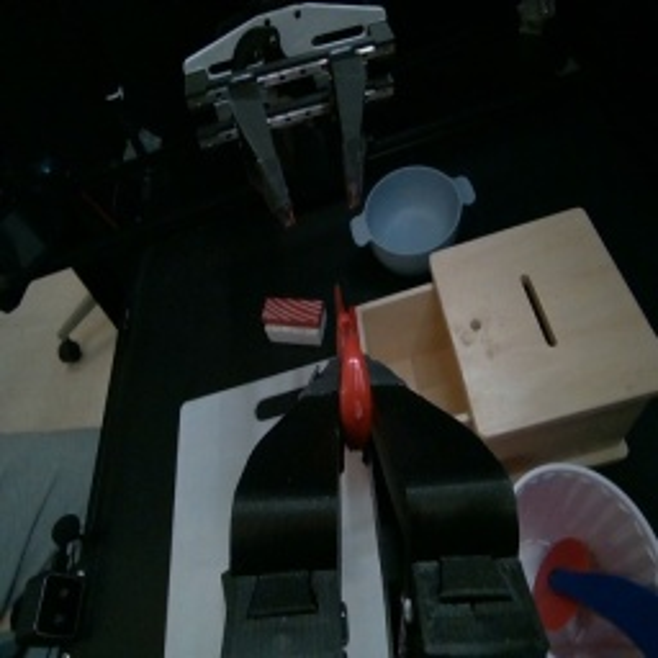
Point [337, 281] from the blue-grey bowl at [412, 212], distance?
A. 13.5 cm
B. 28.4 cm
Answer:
A. 13.5 cm
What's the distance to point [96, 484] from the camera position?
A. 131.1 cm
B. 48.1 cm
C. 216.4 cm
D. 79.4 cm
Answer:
B. 48.1 cm
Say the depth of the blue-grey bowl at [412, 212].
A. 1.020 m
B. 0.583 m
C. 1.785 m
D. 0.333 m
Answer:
B. 0.583 m
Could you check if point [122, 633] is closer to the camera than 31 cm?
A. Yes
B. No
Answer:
B. No
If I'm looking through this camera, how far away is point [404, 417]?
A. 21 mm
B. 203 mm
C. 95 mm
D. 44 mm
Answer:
C. 95 mm
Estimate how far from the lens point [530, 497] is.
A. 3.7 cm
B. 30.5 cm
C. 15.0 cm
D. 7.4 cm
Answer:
B. 30.5 cm
